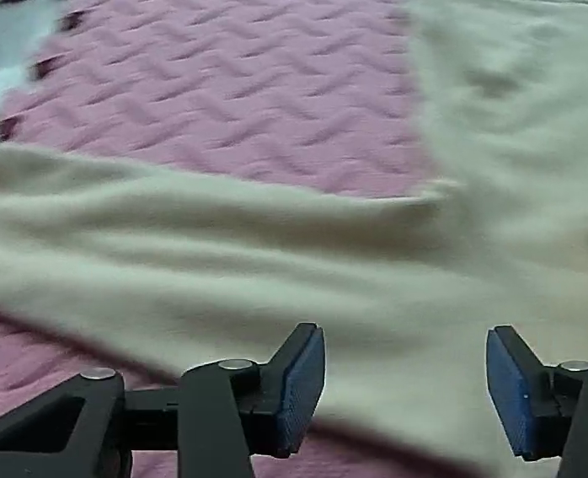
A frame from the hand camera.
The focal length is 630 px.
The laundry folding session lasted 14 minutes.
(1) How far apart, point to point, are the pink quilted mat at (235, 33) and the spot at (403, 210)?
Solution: 7.0 inches
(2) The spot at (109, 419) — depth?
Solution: 3.4 inches
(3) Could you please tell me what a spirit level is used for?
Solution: A spirit level is used to check whether a surface is perfectly horizontal or vertical.
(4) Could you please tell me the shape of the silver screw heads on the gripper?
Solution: Round
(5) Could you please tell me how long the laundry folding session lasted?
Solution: The laundry folding session lasted 14 minutes.
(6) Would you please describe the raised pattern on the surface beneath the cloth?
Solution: Wavy, woven-looking ridges
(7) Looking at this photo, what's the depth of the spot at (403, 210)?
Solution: 8.6 inches
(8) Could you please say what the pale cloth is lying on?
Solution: The cloth is lying on a pink mat.
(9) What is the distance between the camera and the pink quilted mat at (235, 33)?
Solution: 13.4 inches
